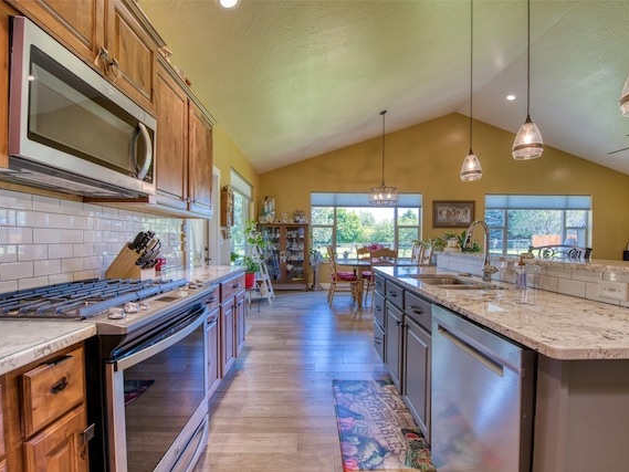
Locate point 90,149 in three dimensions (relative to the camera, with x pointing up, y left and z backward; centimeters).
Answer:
(33, 87, -113)

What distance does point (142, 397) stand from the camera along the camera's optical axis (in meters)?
1.08

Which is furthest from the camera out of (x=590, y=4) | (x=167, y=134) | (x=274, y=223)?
(x=274, y=223)

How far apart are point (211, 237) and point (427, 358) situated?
9.47 ft

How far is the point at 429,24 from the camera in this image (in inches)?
119

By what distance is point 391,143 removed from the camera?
6741mm

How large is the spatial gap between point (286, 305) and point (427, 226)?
3872mm

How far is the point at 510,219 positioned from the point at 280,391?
22.8 feet

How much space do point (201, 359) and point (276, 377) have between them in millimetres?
1021

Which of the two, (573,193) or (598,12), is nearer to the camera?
(598,12)

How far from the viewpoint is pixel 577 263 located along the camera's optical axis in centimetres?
149

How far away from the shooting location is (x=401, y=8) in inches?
104

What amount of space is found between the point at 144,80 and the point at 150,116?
18cm

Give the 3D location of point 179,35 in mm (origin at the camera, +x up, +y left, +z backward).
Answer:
(1461, 984, -2134)

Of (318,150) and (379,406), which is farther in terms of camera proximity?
(318,150)

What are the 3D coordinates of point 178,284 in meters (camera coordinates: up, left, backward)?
(-0.28, 0.79, -1.70)

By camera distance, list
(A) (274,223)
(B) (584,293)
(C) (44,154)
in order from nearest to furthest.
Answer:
(C) (44,154)
(B) (584,293)
(A) (274,223)

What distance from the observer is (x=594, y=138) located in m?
5.77

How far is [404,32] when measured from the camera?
301 centimetres

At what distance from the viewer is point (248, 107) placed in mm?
3431

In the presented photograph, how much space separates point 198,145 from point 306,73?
1459 mm

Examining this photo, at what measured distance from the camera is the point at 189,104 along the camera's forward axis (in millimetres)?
2227
